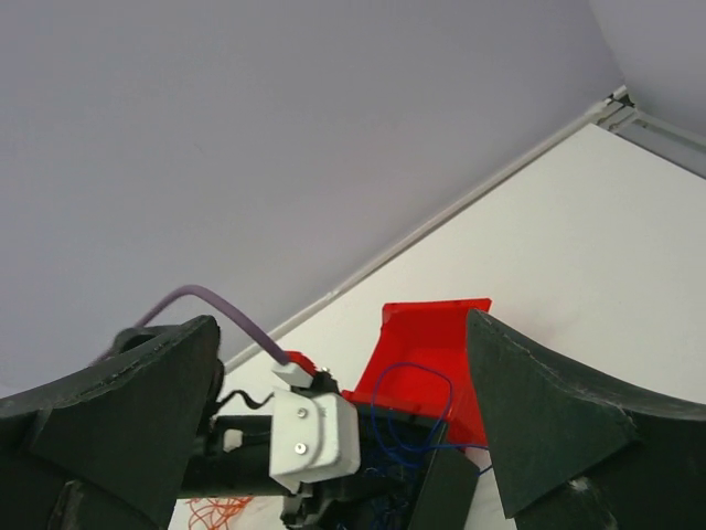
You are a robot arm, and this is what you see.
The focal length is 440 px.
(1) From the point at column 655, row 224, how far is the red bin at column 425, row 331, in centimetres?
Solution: 25.7 cm or so.
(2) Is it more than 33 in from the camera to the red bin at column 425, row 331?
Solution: nope
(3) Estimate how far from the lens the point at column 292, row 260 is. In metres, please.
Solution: Its depth is about 0.748 m.
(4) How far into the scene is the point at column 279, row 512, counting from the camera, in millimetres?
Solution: Its depth is about 499 mm.
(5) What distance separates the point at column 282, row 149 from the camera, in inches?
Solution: I'd estimate 25.2 in.
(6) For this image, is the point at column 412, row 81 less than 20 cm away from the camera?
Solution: nope
